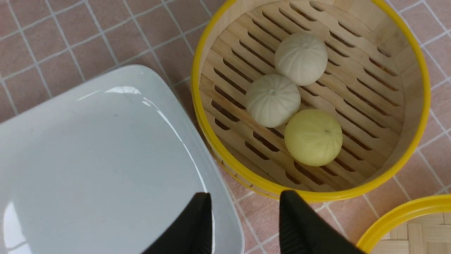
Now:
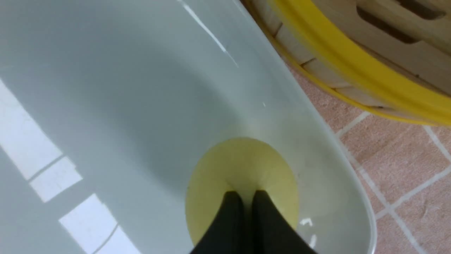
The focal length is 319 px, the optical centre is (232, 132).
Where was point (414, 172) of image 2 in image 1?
[273, 225]
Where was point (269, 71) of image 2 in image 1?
[206, 163]
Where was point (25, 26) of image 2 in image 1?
[97, 126]
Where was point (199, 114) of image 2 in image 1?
[171, 179]
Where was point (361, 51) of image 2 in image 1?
[232, 156]
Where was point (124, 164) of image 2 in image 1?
[127, 200]
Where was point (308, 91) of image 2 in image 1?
[226, 177]
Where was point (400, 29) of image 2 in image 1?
[262, 154]
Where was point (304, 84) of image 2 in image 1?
[224, 173]
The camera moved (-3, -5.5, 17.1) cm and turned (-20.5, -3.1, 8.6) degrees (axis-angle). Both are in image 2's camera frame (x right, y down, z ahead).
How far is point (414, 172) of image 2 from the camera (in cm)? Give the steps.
In image 1: (273, 225)
Lens distortion: small
Corrected for the turn = (273, 225) rotated by (20.5, 3.1, -8.6) degrees = (294, 101)
Parallax in x = 294 - 414 = -120 px
Pixels from centre = 294 - 232 = 62 px
Depth = (focal length * move right - pixels from centre * move ahead) / parallax = (319 * (-3) - 62 * 17.1) / (-120) = (-957 - 1060.2) / (-120) = -2017.2 / (-120) = 16.8 cm
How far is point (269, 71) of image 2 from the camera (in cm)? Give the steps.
In image 1: (206, 163)
Lens distortion: small
Corrected for the turn = (206, 163) rotated by (20.5, 3.1, -8.6) degrees = (219, 50)
Parallax in x = 219 - 269 = -50 px
Pixels from centre = 219 - 232 = -13 px
Depth = (focal length * move right - pixels from centre * move ahead) / parallax = (319 * (-3) - (-13) * 17.1) / (-50) = (-957 - (-222.3)) / (-50) = -734.7 / (-50) = 14.7 cm
